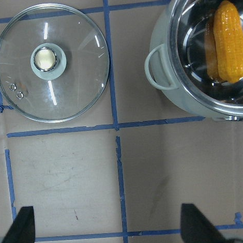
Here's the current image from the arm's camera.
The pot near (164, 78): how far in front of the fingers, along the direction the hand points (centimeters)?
23.6

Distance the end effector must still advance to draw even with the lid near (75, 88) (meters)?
0.351

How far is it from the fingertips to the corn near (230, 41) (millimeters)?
376

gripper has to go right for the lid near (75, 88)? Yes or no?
no

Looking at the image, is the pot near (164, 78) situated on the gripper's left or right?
right

